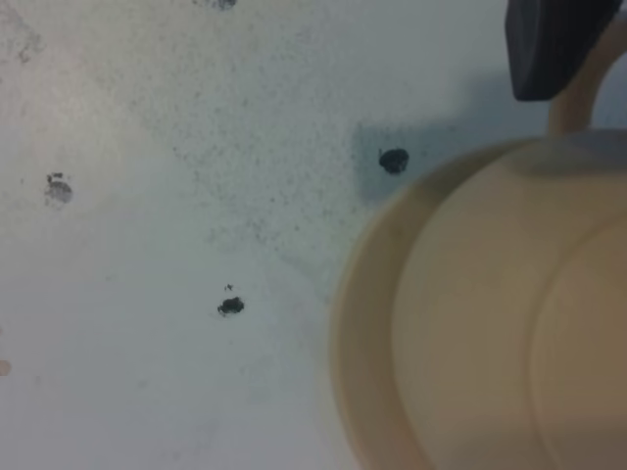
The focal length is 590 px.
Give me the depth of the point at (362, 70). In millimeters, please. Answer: Depth: 167 mm.
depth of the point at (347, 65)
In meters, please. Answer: It's about 0.167 m away.
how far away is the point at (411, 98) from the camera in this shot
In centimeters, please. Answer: The point at (411, 98) sits about 16.6 cm away.
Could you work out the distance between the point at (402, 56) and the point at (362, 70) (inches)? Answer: The distance is about 0.4 in.
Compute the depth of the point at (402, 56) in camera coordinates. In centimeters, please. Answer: 16.6 cm.
